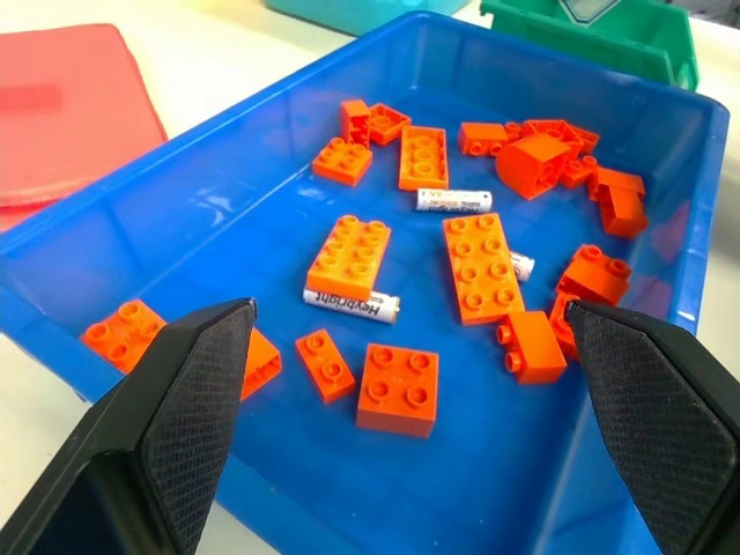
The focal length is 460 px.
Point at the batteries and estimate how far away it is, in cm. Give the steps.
Position in the image: (352, 305)
Edges: (303, 291), (398, 311)
Apparent size = sqrt((398 - 303)**2 + (311 - 291)**2) = 97 px
True size ~ 4.7 cm
Distance from the camera = focal length * true size / apparent size = 460 * 4.7 / 97 = 22.3 cm
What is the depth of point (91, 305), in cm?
20.2
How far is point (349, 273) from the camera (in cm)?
22.0
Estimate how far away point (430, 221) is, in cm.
27.4
